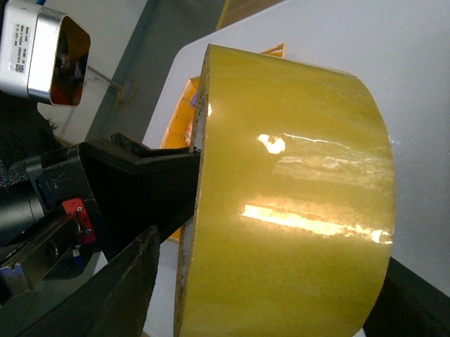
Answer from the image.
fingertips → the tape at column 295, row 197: 3.8 centimetres
